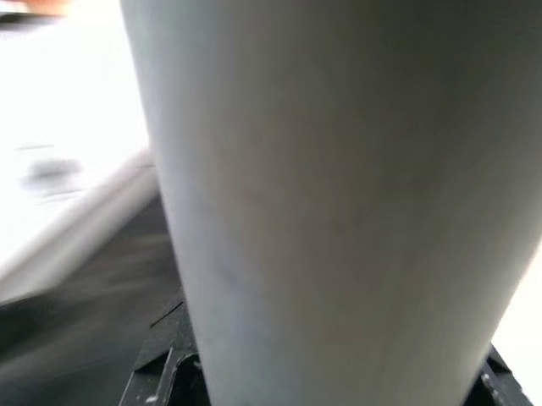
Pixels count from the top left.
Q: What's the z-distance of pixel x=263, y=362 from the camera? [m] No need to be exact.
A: 0.06
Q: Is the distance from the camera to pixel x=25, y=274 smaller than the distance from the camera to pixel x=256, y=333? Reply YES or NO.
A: NO
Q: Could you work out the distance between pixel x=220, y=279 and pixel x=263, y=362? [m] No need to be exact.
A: 0.02
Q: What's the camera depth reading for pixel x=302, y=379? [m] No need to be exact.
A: 0.06
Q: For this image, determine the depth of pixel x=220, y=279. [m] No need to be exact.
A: 0.06
